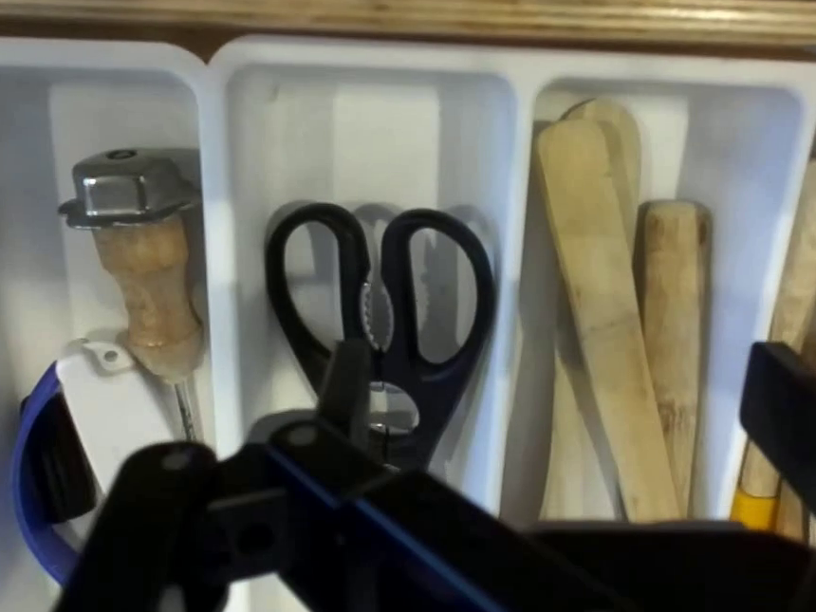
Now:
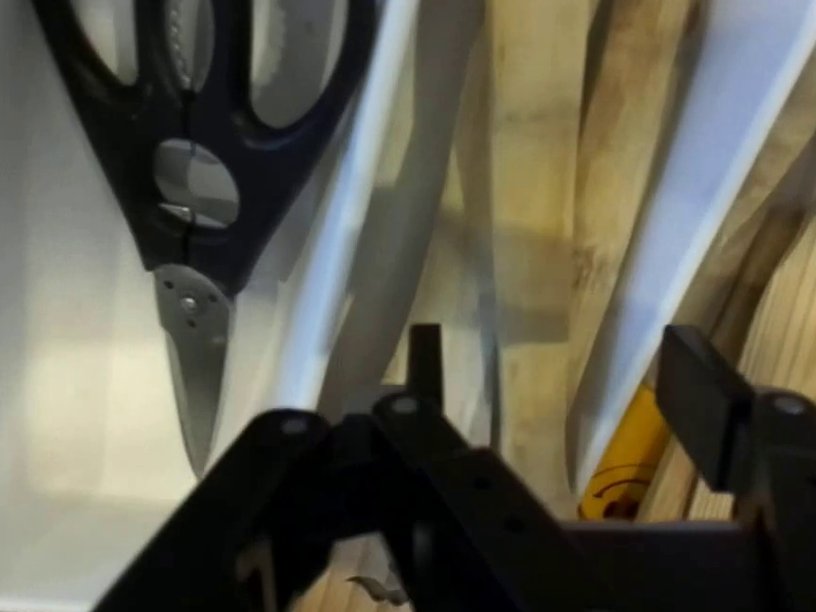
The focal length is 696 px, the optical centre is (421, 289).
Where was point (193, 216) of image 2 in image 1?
[386, 429]
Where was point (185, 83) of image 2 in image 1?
[376, 347]
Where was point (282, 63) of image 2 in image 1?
[428, 315]
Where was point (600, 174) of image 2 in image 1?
[664, 348]
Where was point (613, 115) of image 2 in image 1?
[663, 307]
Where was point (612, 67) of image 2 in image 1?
[654, 277]
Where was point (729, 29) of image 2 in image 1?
[729, 239]
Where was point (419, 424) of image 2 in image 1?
on the gripper
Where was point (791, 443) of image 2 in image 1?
on the gripper
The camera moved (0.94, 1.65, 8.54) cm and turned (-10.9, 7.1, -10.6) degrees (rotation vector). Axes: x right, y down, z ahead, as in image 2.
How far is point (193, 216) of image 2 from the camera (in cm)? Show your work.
In image 1: (386, 429)
Lens distortion: small
Corrected for the turn = (386, 429) rotated by (10.9, -7.1, 10.6) degrees = (287, 280)
Parallax in x = 287 - 193 = 94 px
Pixels from centre = 287 - 421 = -134 px
Depth = (focal length * move right - pixels from centre * move ahead) / parallax = (696 * 0.94 - (-134) * 8.54) / 94 = (654.24 - (-1144.36)) / 94 = 1798.6 / 94 = 19.1 cm
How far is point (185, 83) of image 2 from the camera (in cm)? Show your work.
In image 1: (376, 347)
Lens distortion: small
Corrected for the turn = (376, 347) rotated by (10.9, -7.1, 10.6) degrees = (290, 197)
Parallax in y = 197 - 83 = 114 px
Pixels from centre = 197 - 289 = -92 px
Depth = (focal length * move down - pixels from centre * move ahead) / parallax = (696 * 1.65 - (-92) * 8.54) / 114 = (1148.4 - (-785.68)) / 114 = 1934.08 / 114 = 17.0 cm
